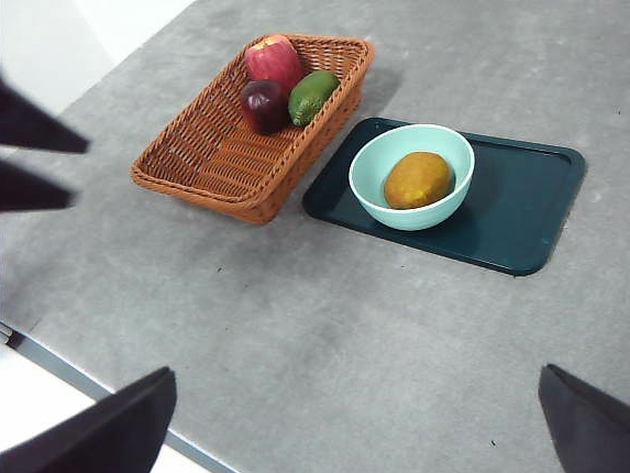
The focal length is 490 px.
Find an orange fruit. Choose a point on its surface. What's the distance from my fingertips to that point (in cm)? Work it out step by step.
Where the fingertips would meet: pixel (361, 381), depth ≈ 12.3 cm
Orange fruit: pixel (417, 179), depth ≈ 47.8 cm
Forward = object depth - fingertip depth = 47.8 - 12.3 = 35.5 cm
Right of the fingertips ≈ 5.7 cm
Down from the fingertips ≈ -11.0 cm
Total distance = sqrt(forward^2 + right^2 + down^2) = sqrt(35.5^2 + 5.7^2 + (-11.0)^2) = 37.6 cm
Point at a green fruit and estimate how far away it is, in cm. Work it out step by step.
Location: (312, 98)
Edge pixels: (291, 120), (328, 70)
Size in pixels = sqrt((328 - 291)^2 + (120 - 70)^2) = 62 px
Physical size ≈ 7.4 cm
Depth = focal length * physical size / size in pixels = 490 * 7.4 / 62 = 58.5 cm
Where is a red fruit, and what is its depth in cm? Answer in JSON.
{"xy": [273, 57], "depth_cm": 61.8}
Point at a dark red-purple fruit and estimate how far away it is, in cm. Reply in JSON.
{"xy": [263, 105], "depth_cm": 59.1}
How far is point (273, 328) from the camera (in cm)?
46.7
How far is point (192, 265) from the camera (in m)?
0.539
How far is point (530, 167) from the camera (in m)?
0.512
